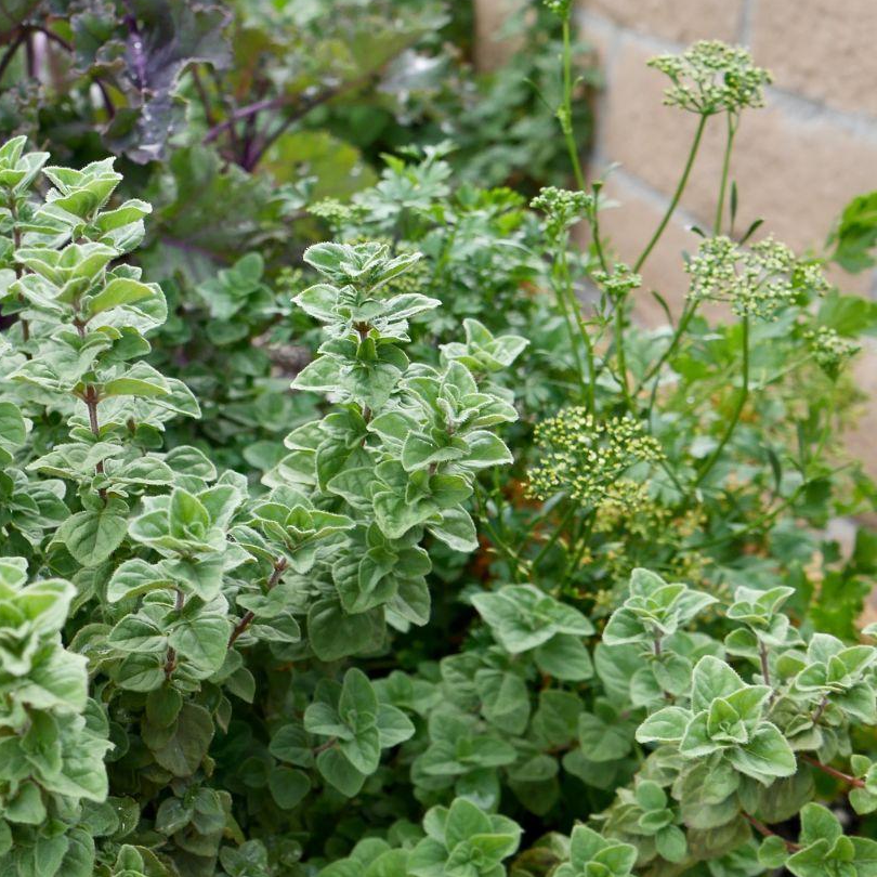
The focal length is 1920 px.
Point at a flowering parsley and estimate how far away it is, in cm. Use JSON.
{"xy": [754, 276], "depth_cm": 67.7}
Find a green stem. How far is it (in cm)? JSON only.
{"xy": [732, 419], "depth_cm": 70.5}
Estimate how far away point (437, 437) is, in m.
0.59
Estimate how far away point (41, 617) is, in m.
0.50
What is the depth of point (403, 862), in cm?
64.3
